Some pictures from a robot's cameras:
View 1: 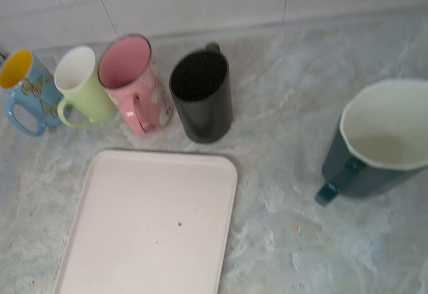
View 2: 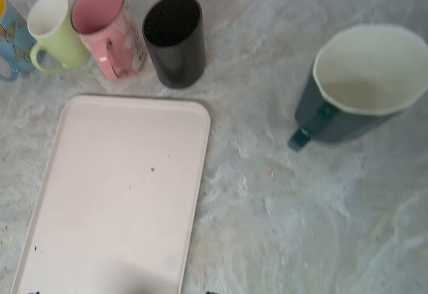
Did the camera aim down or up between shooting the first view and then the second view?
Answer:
down
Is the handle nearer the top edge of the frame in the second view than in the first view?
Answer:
yes
